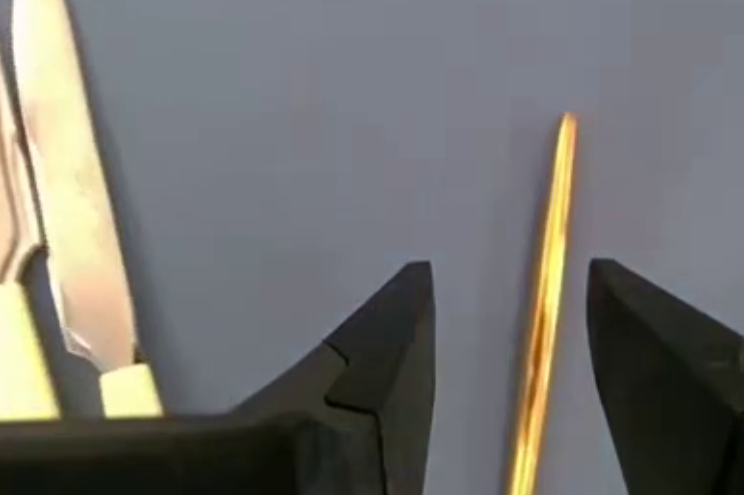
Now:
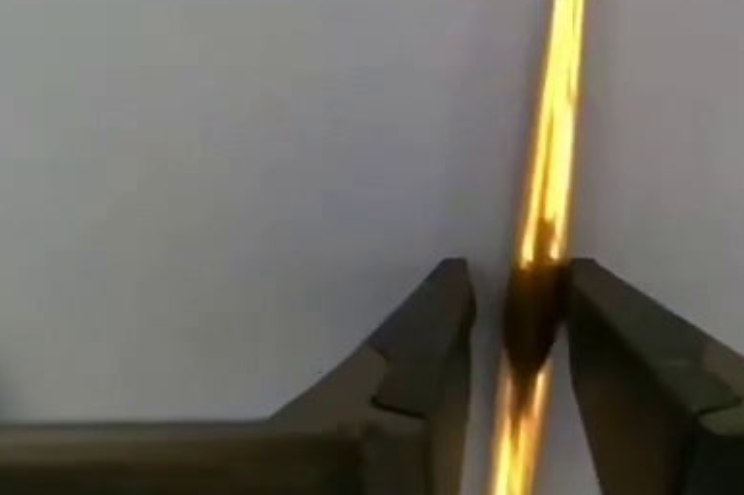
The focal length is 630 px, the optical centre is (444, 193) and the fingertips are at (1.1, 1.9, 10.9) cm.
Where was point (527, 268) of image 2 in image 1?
[530, 347]
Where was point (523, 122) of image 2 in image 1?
[532, 242]
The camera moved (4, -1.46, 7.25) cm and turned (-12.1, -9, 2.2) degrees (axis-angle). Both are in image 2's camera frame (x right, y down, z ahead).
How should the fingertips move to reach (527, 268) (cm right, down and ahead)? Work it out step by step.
In image 1: (530, 347)
Lens distortion: small
Corrected for the turn = (530, 347) rotated by (12.1, 9, -2.2) degrees = (634, 208)
Parallax in x = 634 - 527 = 107 px
Pixels from centre = 634 - 444 = 190 px
Depth = (focal length * move right - pixels from centre * move ahead) / parallax = (630 * 4 - 190 * 7.25) / 107 = (2520 - 1377.5) / 107 = 1142.5 / 107 = 10.7 cm
Right of the camera = (x - centre x) * depth / focal length = (527 - 444) * 10.7 / 630 = 1.4 cm
Down from the camera = (y - centre y) * depth / focal length = (268 - 193) * 10.7 / 630 = 1.3 cm
Offset = (right, down, depth) - fingertips = (1.4, 1.3, 10.7) - (1.1, 1.9, 10.9) = (0.3, -0.6, -0.2) cm
Between the fingers? yes
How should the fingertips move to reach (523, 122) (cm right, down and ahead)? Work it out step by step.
In image 1: (532, 242)
Lens distortion: small
Corrected for the turn = (532, 242) rotated by (12.1, 9, -2.2) degrees = (637, 102)
Parallax in x = 637 - 523 = 114 px
Pixels from centre = 637 - 444 = 193 px
Depth = (focal length * move right - pixels from centre * move ahead) / parallax = (630 * 4 - 193 * 7.25) / 114 = (2520 - 1399.25) / 114 = 1120.75 / 114 = 9.8 cm
Right of the camera = (x - centre x) * depth / focal length = (523 - 444) * 9.8 / 630 = 1.2 cm
Down from the camera = (y - centre y) * depth / focal length = (122 - 193) * 9.8 / 630 = -1.1 cm
Offset = (right, down, depth) - fingertips = (1.2, -1.1, 9.8) - (1.1, 1.9, 10.9) = (0.1, -3.0, -1.1) cm
Between the fingers? no
